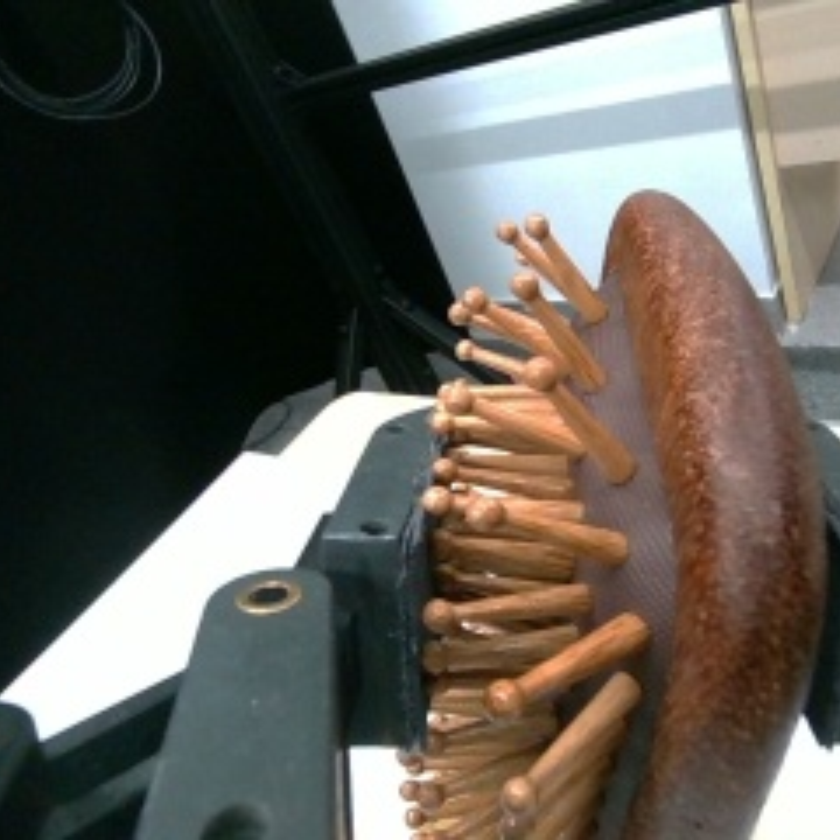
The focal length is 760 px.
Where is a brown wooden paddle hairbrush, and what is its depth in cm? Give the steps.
Position in the image: (624, 498)
Edge pixels: (424, 506), (819, 533)
Apparent size = √((819 - 424)² + (533 - 506)²) = 396 px
Actual size ≈ 4.3 cm
Distance = focal length · actual size / apparent size = 760 · 4.3 / 396 = 8.3 cm
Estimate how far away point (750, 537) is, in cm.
6.7
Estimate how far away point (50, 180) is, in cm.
119.4
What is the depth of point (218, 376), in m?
1.471
